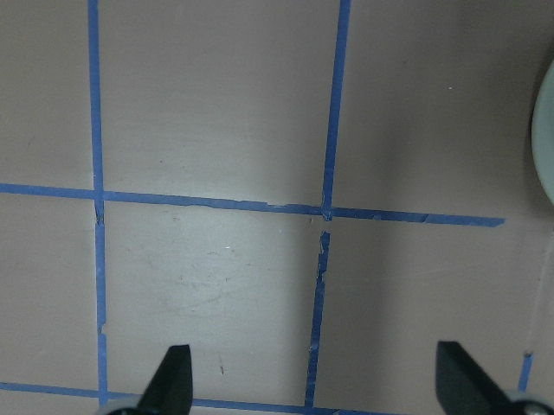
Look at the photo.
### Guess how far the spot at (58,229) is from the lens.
The depth is 17.0in.

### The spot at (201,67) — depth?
About 15.5in from the camera.

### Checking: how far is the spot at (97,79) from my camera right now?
The spot at (97,79) sits about 15.6in away.

